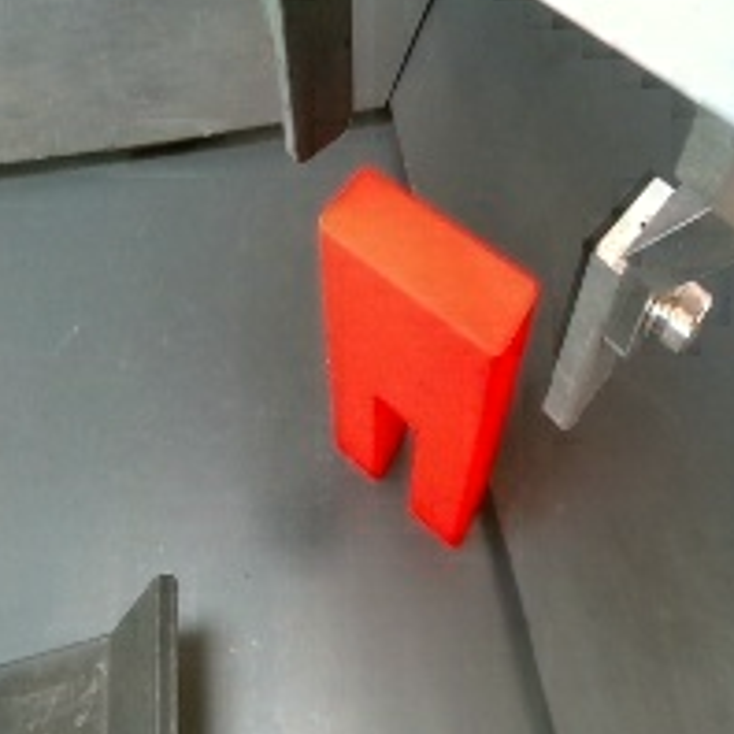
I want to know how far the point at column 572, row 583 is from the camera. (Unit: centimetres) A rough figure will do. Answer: 20 centimetres.
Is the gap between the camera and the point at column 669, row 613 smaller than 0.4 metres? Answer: Yes.
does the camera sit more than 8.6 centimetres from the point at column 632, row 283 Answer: Yes.
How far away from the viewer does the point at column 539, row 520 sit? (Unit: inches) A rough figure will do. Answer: 8 inches.
